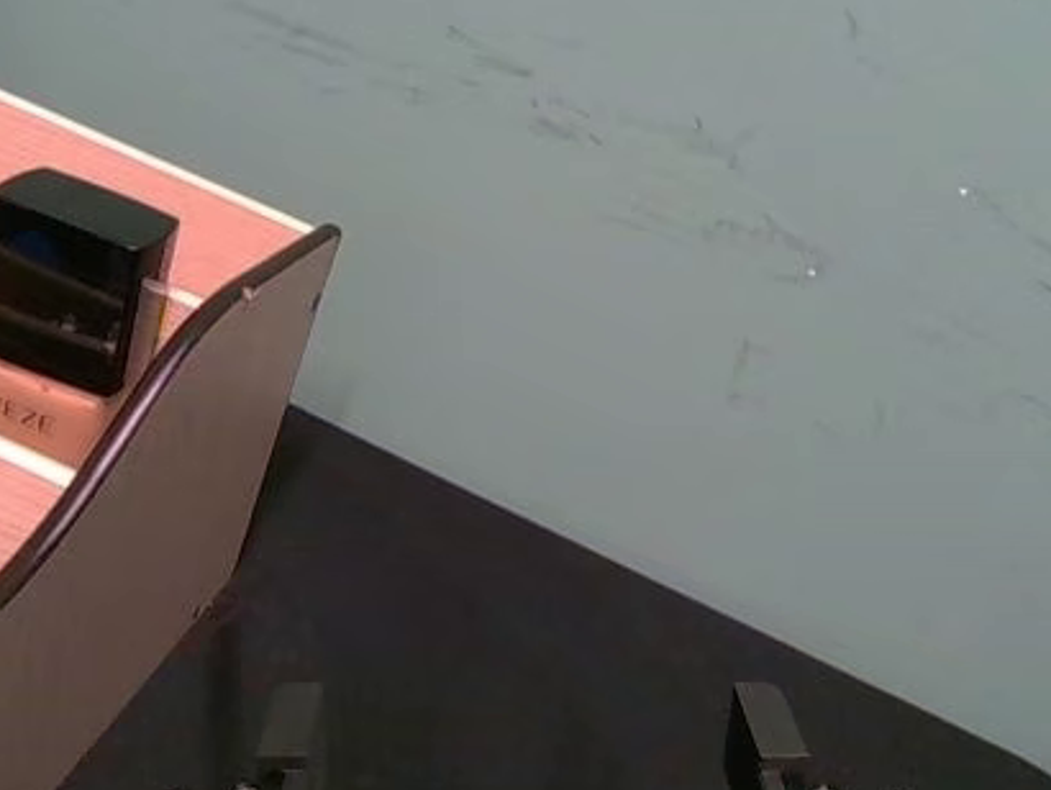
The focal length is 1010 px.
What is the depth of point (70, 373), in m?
0.237
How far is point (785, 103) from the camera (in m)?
0.392
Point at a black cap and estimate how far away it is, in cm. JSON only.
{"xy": [67, 247], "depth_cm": 22.3}
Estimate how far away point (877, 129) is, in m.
0.386
